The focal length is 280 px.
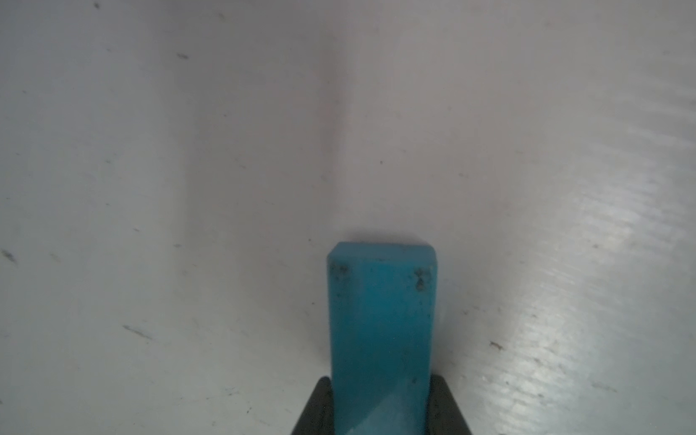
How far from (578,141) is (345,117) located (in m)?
0.06

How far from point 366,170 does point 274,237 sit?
36 mm

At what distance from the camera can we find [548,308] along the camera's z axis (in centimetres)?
7.3

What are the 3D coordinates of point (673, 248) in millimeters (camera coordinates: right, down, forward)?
(77, 7, 63)

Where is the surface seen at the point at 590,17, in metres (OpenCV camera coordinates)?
(0.052, -0.040, 0.060)

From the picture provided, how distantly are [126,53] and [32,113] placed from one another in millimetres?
48

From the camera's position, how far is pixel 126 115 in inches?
3.82

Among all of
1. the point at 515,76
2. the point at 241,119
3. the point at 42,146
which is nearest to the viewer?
the point at 515,76

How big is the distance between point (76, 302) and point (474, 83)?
168 mm

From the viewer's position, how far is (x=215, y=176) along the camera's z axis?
93 millimetres

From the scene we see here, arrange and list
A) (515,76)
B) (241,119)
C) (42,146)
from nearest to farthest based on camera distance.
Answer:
1. (515,76)
2. (241,119)
3. (42,146)

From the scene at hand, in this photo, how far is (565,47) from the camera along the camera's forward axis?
6.2cm

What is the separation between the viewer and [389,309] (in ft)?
0.23

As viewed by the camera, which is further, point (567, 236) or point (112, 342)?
point (112, 342)

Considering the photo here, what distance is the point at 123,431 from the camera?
0.14m

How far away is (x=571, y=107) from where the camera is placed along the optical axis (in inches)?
2.50

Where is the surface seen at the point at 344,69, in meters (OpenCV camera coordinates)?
(-0.001, -0.036, 0.076)

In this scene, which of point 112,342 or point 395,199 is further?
point 112,342

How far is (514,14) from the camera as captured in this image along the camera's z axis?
6.3 centimetres

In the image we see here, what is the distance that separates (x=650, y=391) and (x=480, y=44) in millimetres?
96

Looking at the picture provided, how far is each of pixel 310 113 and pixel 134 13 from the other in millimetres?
62

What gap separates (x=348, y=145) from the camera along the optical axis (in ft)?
0.26
